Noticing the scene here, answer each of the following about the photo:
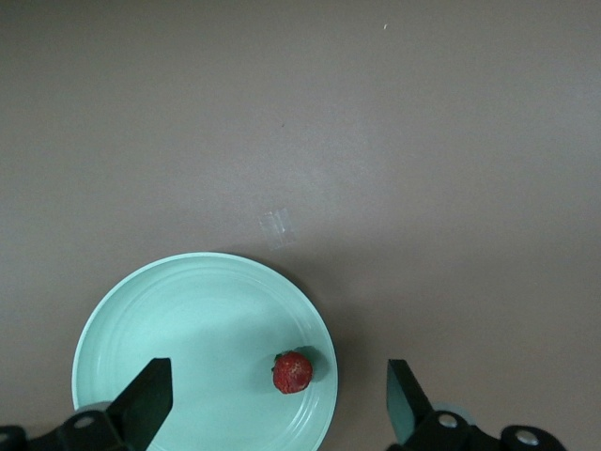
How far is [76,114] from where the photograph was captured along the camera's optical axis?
0.952 ft

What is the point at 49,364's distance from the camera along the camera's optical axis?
29.5 cm

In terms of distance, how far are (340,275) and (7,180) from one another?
280 millimetres

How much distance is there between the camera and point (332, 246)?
0.298 meters

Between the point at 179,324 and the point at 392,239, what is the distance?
186 millimetres

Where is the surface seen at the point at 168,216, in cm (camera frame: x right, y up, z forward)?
(-10.9, 1.1, 29.4)

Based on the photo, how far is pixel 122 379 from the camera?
0.290 metres

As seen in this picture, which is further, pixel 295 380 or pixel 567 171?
pixel 567 171

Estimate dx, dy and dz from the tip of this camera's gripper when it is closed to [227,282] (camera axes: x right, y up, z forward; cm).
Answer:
(-5.0, 2.0, 12.6)

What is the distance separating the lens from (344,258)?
0.299 m

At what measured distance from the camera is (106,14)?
0.288 m

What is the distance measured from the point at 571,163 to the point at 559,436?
0.230 meters

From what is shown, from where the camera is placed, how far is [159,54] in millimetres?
290

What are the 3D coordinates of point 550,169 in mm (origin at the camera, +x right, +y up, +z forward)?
(206, 50, 301)

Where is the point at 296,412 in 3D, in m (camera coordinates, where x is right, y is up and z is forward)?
(-0.006, -0.148, 0.293)

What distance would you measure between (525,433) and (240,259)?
0.206 metres

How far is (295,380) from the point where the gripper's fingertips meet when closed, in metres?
0.116

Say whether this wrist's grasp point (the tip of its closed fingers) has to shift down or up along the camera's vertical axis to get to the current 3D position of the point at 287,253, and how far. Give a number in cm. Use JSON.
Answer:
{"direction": "up", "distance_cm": 4.3}

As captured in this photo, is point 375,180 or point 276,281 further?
point 375,180

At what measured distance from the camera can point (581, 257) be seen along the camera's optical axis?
0.994 ft

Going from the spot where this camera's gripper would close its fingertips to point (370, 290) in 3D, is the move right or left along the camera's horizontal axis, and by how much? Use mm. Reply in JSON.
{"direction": "right", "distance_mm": 65}

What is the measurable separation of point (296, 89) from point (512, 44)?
0.182 metres

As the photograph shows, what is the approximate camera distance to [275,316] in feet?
0.962

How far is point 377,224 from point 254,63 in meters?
0.164
